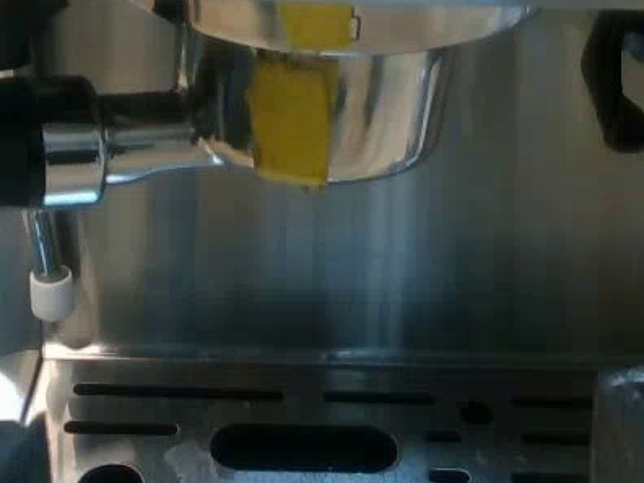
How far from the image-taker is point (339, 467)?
0.980 feet

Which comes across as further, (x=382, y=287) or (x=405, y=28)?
(x=382, y=287)

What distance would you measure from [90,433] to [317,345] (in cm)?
8.0

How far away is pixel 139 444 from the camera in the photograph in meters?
0.300

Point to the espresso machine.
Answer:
[547,241]

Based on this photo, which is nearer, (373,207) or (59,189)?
(59,189)

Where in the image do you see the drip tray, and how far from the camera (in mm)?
[449,397], 322 mm

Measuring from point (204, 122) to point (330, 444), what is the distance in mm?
133

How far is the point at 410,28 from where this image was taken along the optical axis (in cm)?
17.2

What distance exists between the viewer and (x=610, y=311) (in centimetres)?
32.9

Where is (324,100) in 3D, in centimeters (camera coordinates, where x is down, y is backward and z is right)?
(-2.7, -19.0, 0.0)

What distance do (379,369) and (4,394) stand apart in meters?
0.122

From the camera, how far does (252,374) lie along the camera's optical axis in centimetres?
32.7

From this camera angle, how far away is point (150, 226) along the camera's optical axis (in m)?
0.307

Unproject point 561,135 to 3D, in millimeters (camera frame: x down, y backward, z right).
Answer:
(-31, -293, 70)

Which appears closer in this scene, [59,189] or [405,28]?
[405,28]

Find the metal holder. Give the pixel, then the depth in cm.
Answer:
(327, 104), 19.1 cm

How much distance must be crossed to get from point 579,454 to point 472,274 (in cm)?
6.4

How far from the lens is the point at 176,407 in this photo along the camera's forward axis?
31.3 cm

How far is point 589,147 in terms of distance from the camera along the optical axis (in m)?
0.295
